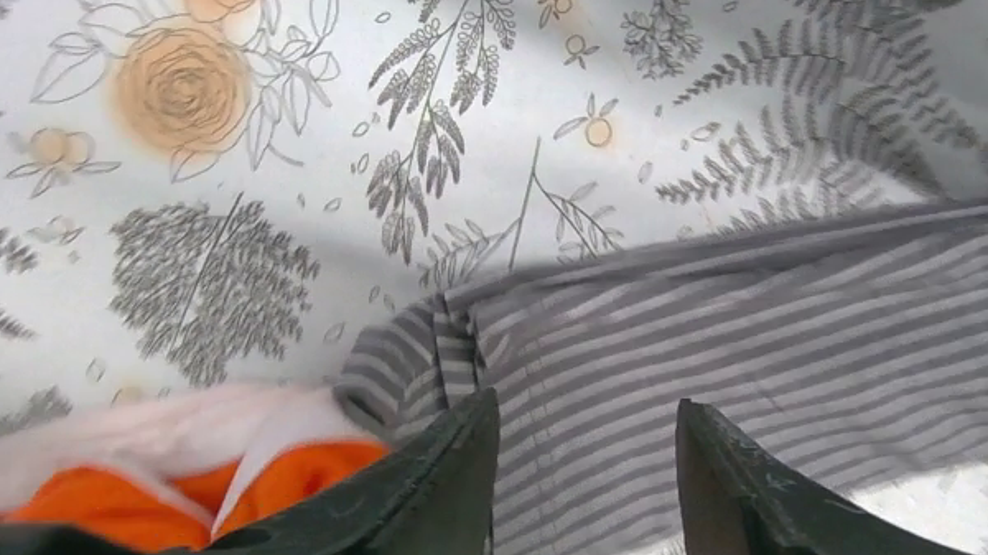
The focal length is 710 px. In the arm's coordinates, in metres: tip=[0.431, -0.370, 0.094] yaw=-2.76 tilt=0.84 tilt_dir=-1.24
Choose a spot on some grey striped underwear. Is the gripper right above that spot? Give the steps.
Grey striped underwear: pixel (909, 340)
Where the gripper would land: (575, 380)
Error right in the image ≈ 0.110 m
Error up in the image ≈ 0.012 m
Image right, in the arm's axes = (cos(yaw), sin(yaw)) = (cos(-2.76), sin(-2.76)) = (-0.928, -0.372)
Image up, in the arm's axes = (-sin(yaw), cos(yaw)) = (0.372, -0.928)
Move = error right × image right + error up × image up = 0.110 × (-0.928, -0.372) + 0.012 × (0.372, -0.928) = (-0.098, -0.052) m
Goal = tip + move = (0.431, -0.370) + (-0.098, -0.052) = (0.333, -0.422) m
Distance to move = √((-0.098)² + (-0.052)²) = 0.111 m
Lined up (within 0.02 m)? 0.111 ≥ 0.02, so no
